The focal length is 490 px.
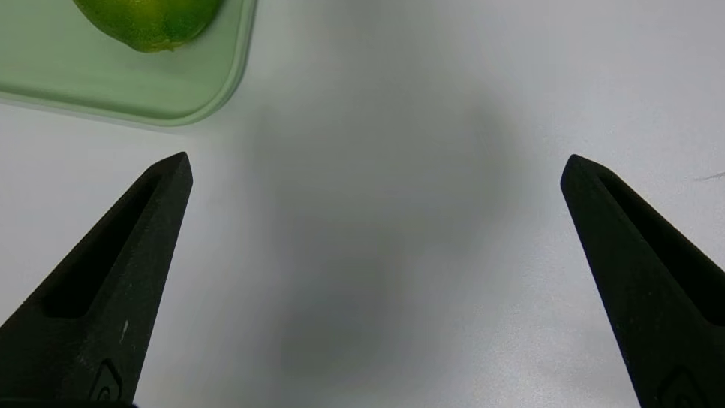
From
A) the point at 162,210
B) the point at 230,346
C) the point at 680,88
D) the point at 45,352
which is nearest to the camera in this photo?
the point at 45,352

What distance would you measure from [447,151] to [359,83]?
49mm

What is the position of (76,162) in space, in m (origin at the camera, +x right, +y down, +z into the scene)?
(-0.147, -0.021, 0.239)

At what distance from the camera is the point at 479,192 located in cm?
20.6

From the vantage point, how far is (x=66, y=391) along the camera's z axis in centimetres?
6.1

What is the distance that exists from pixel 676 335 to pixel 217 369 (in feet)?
0.66

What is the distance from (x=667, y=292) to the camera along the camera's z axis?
0.267 feet

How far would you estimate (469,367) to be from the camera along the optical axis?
8.23 inches

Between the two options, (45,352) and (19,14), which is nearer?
(45,352)

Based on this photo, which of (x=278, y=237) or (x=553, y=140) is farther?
(x=278, y=237)

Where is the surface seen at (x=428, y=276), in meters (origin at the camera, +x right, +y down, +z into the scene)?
(0.028, 0.031, 0.211)

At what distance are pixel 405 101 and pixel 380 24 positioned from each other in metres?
0.04

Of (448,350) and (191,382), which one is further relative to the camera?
(191,382)

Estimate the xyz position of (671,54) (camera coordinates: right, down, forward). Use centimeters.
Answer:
(11.9, -5.8, 19.2)

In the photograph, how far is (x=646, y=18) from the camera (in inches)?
7.61

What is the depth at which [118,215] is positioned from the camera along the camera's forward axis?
8.9 centimetres

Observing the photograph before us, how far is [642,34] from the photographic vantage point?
0.636ft

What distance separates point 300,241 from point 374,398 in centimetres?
7.6

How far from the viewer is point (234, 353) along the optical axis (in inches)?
8.96

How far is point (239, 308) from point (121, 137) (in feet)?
0.34

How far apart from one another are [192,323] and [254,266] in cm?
4.3

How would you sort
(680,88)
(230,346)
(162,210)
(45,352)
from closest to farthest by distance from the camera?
1. (45,352)
2. (162,210)
3. (680,88)
4. (230,346)

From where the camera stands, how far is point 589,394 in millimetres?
201
